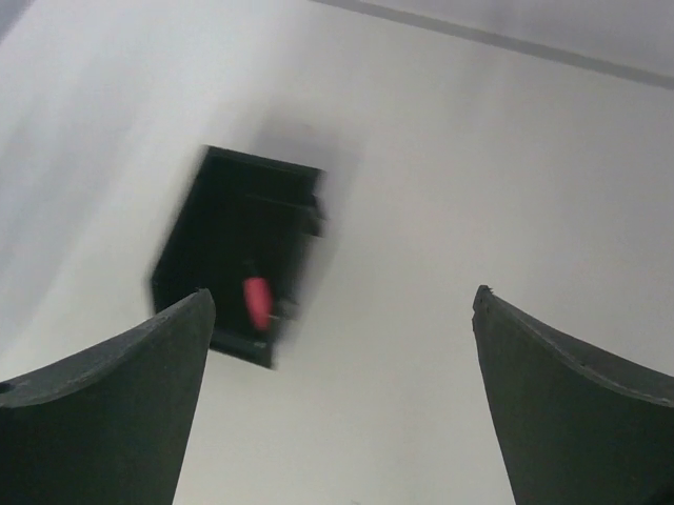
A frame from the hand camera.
pixel of the bin:
[261, 164]
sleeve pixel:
not in view
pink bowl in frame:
0
